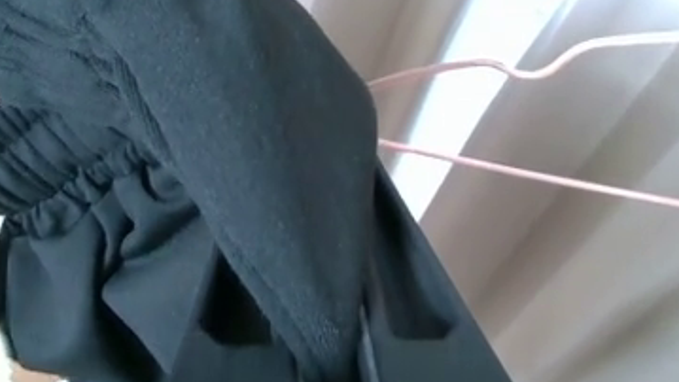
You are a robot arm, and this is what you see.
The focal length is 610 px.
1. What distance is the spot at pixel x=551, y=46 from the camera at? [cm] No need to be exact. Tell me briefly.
From the lens, the spot at pixel x=551, y=46 is about 61 cm away.
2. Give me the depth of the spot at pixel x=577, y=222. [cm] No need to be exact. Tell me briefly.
The camera is separated from the spot at pixel x=577, y=222 by 70 cm.
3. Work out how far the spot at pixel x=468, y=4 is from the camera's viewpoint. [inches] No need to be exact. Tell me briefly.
The spot at pixel x=468, y=4 appears at a camera distance of 28 in.
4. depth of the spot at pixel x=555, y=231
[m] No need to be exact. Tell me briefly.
The distance from the camera to the spot at pixel x=555, y=231 is 0.76 m.
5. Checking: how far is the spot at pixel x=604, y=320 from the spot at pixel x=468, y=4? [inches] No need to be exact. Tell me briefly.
Straight-line distance, the spot at pixel x=604, y=320 to the spot at pixel x=468, y=4: 16 in.
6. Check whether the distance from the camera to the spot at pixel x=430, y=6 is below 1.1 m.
yes
